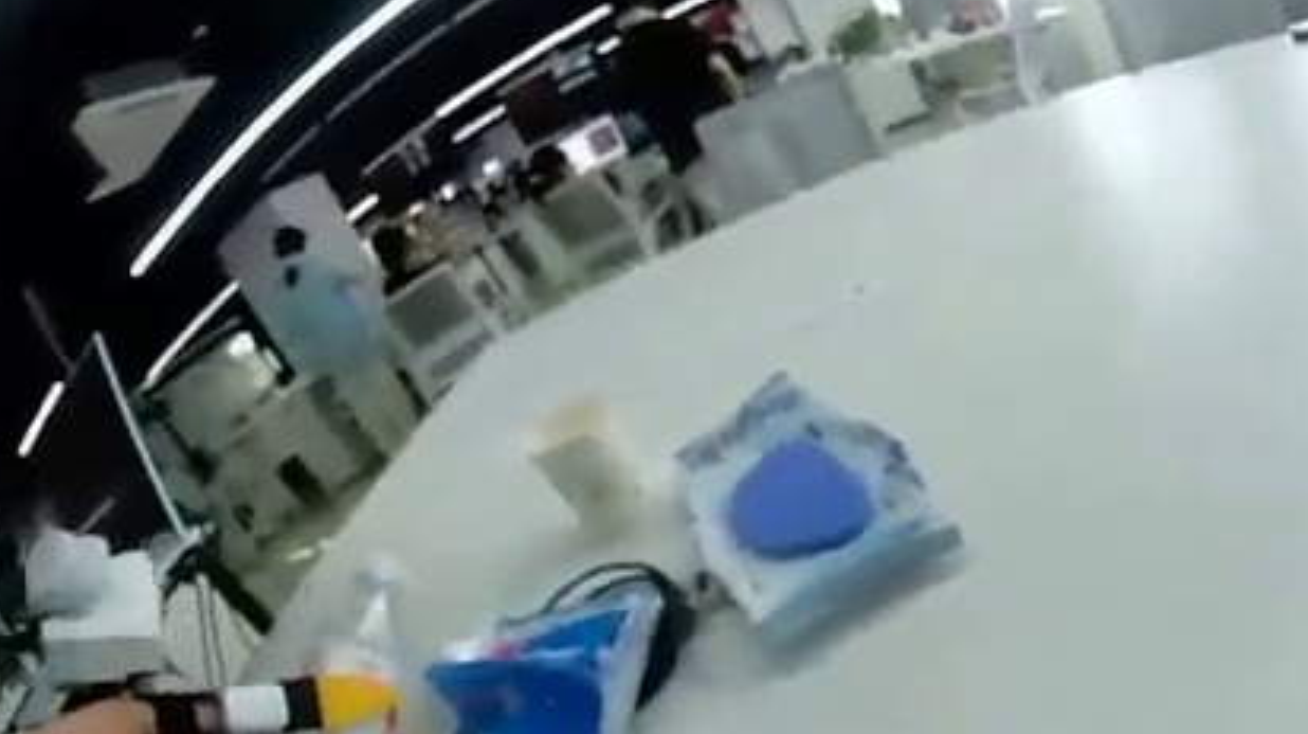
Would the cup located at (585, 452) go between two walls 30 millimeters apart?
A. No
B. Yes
A. No
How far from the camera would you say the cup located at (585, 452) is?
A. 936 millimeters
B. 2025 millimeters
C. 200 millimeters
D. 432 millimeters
D. 432 millimeters
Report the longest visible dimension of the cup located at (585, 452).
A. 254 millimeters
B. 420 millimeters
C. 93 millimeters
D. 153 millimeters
C. 93 millimeters
